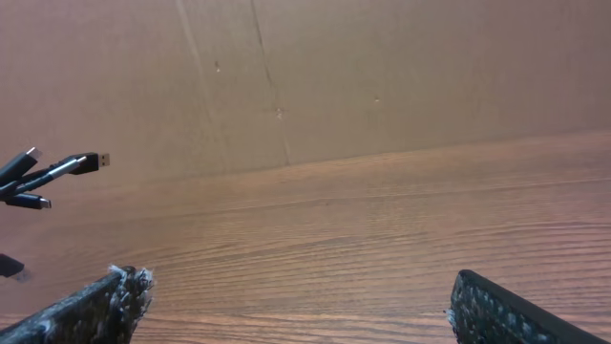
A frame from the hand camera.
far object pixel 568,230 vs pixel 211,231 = pixel 211,231
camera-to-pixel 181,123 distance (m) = 0.667
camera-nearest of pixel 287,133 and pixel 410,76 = pixel 410,76
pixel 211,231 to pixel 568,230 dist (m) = 0.461
